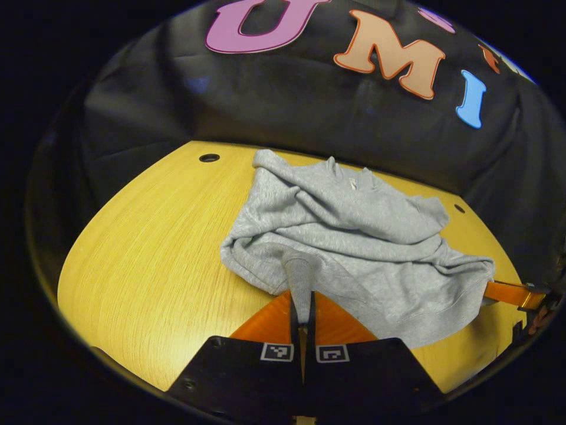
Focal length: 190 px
Input: Who's farther from the camera here, point (296, 290) or point (424, 121)?
Output: Point (424, 121)
Input: What's the range from the camera to point (374, 91)?
Output: 14.1 inches
Input: Need depth of point (321, 82) from the camera.
Output: 14.3 inches
Input: Depth of point (417, 106) from the viewer?
Output: 14.2 inches
Input: Which object lies further away from the lens, point (277, 149) or point (180, 167)?
Output: Point (277, 149)
